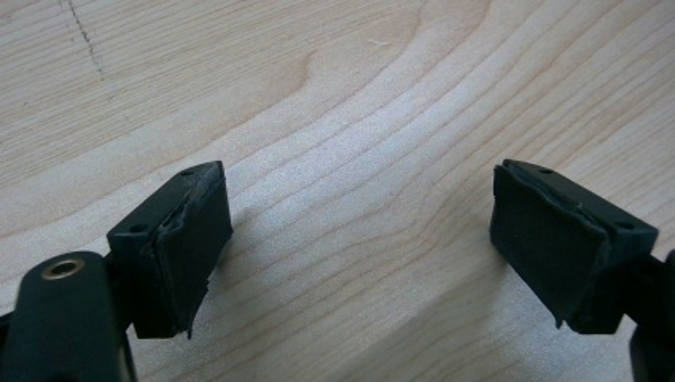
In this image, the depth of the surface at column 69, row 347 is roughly 0.046 metres.
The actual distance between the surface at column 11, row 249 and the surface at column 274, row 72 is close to 0.097 metres.
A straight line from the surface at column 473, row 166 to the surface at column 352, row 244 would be 0.048 metres long.
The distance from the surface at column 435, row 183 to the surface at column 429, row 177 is 0.003 metres.
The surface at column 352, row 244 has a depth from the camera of 0.100 metres.
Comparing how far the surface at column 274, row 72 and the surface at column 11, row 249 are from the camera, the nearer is the surface at column 11, row 249.
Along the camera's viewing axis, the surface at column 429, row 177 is 0.110 metres out.
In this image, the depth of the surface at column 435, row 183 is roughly 0.109 metres.
